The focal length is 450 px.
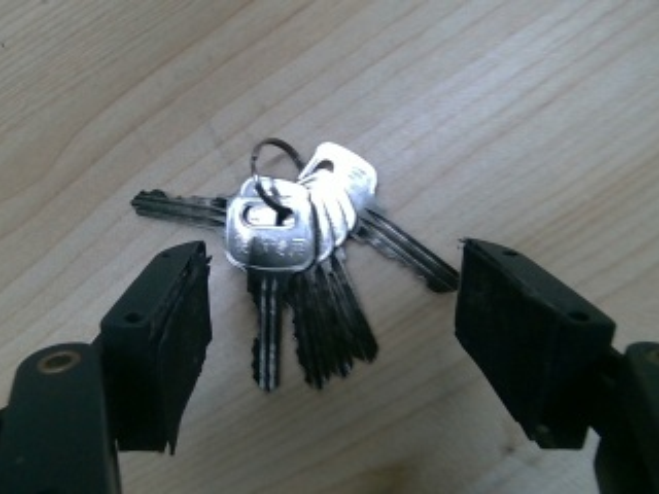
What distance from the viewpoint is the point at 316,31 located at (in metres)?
0.129

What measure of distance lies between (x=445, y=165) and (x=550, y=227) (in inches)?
1.23

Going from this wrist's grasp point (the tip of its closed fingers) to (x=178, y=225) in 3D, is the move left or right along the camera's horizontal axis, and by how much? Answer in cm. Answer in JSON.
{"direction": "left", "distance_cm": 4.2}

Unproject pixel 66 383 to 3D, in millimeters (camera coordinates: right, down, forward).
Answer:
(-36, 19, 57)

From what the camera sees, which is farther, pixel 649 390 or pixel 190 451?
pixel 190 451

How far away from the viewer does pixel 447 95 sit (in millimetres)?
126

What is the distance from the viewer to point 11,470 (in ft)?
0.147

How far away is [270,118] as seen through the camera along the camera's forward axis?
4.99 inches

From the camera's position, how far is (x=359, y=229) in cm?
12.2

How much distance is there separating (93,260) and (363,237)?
7.8 centimetres

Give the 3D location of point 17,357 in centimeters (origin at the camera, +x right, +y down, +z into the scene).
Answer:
(-9.1, 3.2, 12.2)

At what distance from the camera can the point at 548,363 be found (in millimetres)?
73

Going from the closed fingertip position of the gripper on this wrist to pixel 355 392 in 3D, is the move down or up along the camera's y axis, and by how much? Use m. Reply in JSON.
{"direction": "down", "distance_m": 0.031}

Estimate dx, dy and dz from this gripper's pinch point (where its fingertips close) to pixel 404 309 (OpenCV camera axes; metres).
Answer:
(0.021, 0.009, 0.007)

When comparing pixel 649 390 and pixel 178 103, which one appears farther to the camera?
pixel 178 103

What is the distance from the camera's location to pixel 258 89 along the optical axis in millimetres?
128

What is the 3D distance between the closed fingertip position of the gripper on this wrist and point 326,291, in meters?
0.008

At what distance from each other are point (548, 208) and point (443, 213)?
27 mm

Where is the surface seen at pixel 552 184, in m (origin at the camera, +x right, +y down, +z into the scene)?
(0.058, -0.017, 0.123)

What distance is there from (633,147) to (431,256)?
60mm

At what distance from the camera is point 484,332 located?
90 millimetres

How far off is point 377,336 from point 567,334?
56 millimetres

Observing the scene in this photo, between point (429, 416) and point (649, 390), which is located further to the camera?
point (429, 416)

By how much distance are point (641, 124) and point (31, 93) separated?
0.174 metres

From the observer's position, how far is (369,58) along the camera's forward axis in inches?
5.04
